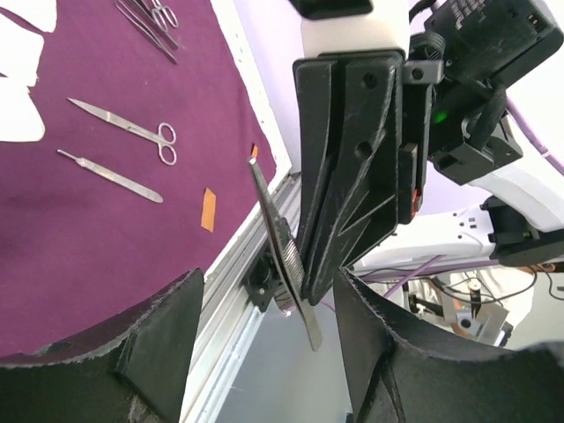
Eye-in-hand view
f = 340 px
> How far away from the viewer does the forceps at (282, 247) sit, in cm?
~16.1 centimeters.
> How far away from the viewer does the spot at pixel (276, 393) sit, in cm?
~53.2 centimeters.
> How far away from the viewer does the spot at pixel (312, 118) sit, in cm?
~18.1 centimeters.
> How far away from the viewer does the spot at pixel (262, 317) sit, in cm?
~53.9 centimeters.
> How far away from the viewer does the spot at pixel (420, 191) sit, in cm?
~20.7 centimeters.
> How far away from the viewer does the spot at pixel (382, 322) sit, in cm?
~8.6 centimeters.
